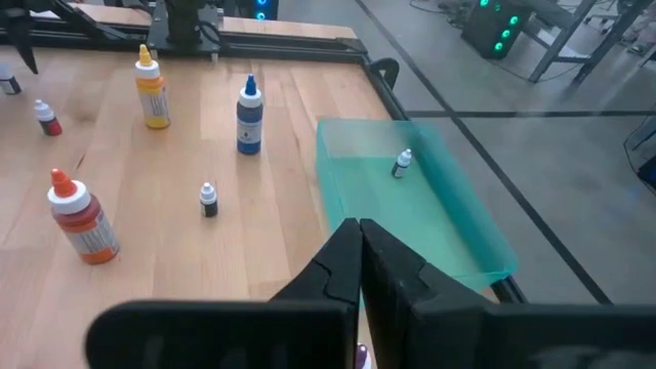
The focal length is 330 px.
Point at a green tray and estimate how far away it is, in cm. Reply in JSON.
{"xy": [424, 205], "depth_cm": 48.2}
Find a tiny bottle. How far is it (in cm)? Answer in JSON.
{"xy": [404, 159], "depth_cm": 49.2}
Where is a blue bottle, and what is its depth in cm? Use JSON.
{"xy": [249, 104], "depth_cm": 42.7}
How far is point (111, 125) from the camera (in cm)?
47.4
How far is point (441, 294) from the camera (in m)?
0.061
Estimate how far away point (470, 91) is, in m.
2.745
